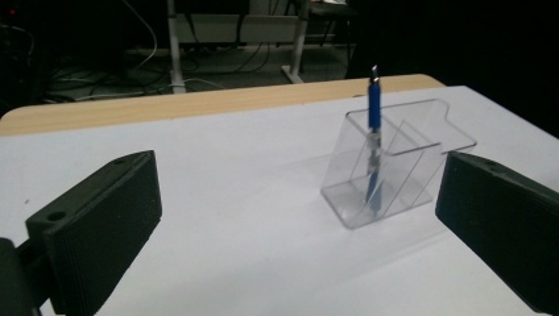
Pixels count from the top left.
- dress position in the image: Not visible.
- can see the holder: Yes.
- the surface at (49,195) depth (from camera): 10.9in.
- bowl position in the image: Not in this picture.
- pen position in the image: (375,104)
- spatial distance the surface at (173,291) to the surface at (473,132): 19.3in.
